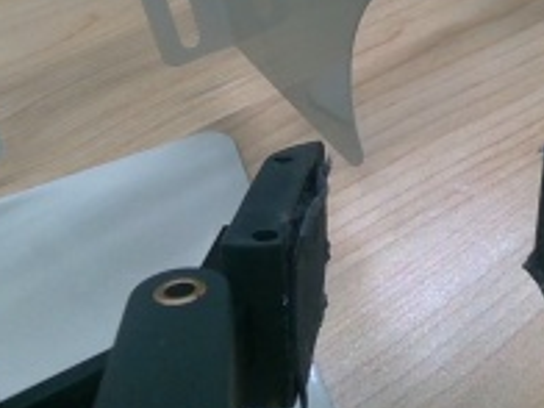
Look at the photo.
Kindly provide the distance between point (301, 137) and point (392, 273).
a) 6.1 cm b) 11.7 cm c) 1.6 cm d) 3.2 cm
a)

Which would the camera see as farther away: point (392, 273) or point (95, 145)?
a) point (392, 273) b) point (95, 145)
b)

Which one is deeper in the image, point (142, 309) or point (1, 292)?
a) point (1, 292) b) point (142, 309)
a)

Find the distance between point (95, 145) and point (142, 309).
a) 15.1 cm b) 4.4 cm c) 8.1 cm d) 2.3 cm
a)

